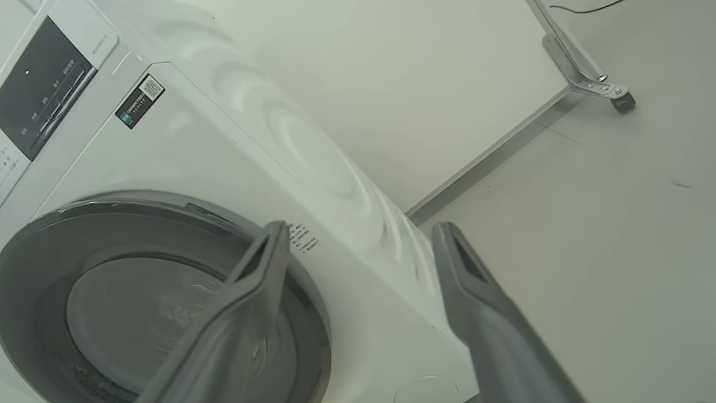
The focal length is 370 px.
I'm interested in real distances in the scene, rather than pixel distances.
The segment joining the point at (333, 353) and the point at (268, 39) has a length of 83.6 centimetres.
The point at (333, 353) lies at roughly 56.2 centimetres from the camera.
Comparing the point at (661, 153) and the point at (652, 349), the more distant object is the point at (661, 153).
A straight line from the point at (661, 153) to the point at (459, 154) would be 48.8 centimetres long.
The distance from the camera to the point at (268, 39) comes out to 100.7 centimetres.
